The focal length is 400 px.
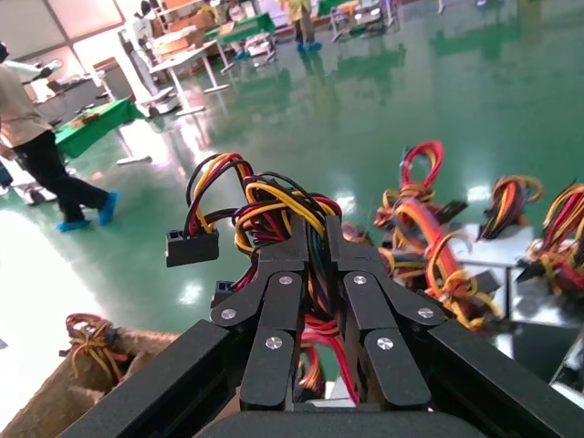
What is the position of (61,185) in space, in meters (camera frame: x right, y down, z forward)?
(-1.977, -0.286, 3.380)

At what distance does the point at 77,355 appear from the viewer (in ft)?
1.912

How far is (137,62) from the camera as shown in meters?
6.663

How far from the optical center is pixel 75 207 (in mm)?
3628

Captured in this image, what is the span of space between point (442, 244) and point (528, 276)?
107 millimetres

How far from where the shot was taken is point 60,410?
0.556 m

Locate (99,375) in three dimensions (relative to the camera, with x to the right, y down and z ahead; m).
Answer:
(-0.290, 0.235, 0.589)

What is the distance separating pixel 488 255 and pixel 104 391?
56.5 cm

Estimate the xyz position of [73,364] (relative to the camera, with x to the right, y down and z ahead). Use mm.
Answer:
(-320, 213, 573)

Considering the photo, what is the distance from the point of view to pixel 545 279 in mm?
386

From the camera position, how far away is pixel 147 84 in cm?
684.2

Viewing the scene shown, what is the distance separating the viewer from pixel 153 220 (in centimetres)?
332.1

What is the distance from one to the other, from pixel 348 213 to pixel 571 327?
2.450 metres

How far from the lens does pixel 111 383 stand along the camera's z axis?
0.596 meters

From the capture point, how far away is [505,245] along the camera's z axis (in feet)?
1.437
